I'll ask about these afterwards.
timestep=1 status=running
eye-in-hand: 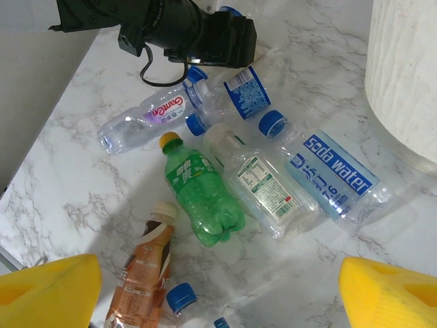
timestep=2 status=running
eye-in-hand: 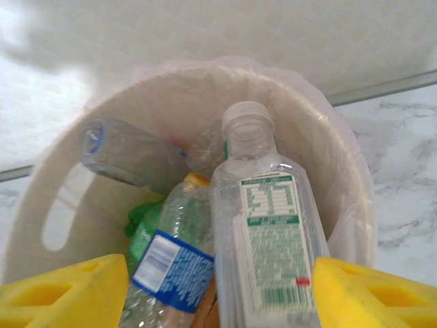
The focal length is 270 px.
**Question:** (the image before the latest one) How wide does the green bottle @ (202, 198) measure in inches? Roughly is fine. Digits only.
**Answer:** 2

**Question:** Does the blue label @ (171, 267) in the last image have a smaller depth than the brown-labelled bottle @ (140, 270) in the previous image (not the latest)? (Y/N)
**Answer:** Y

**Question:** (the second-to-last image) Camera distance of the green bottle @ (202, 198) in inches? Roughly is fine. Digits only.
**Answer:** 12

